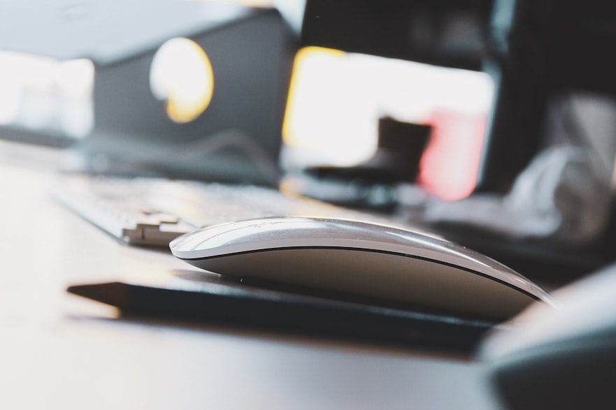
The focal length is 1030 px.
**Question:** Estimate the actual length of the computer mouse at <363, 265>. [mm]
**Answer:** about 114 millimetres

